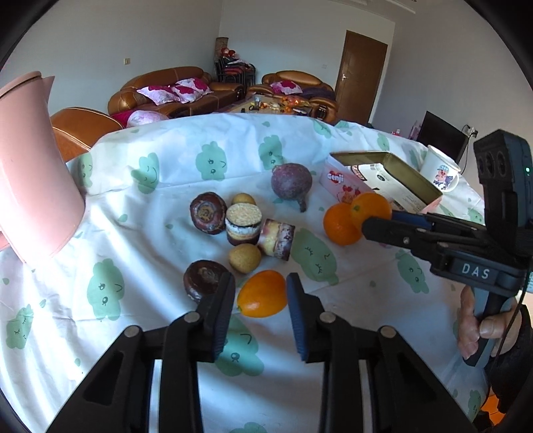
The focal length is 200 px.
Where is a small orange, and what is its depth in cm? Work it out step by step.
Position in the image: (262, 292)
Endpoints: (259, 271), (263, 317)
Size in pixels = sqrt((263 - 259)^2 + (317 - 271)^2) = 46 px
Physical size: about 3.3 cm
Depth = focal length * physical size / size in pixels = 200 * 3.3 / 46 = 14.3 cm
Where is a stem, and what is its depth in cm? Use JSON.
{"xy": [302, 206], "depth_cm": 24.0}
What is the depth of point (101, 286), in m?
0.14
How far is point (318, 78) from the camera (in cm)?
303.8
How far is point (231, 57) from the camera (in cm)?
287.6
